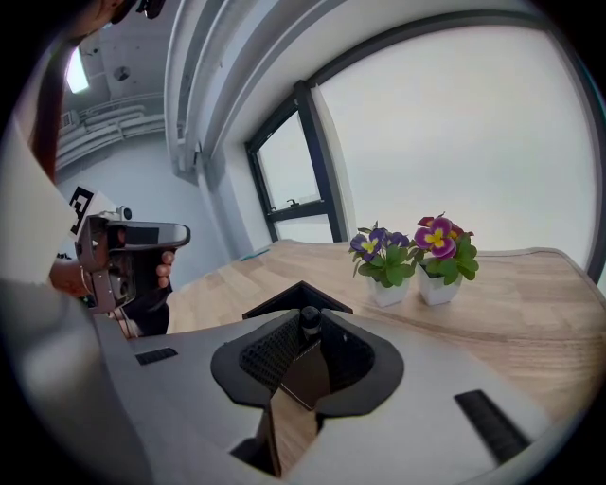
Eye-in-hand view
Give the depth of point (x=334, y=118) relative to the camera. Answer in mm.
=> About 726 mm.
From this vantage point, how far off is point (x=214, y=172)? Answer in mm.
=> 1668 mm, roughly.
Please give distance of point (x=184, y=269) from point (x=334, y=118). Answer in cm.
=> Estimated: 232.4 cm.
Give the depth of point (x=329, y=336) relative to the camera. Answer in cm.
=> Approximately 8.8 cm.
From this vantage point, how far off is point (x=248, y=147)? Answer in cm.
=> Depth: 134.7 cm.
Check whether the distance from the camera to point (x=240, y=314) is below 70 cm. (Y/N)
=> Y
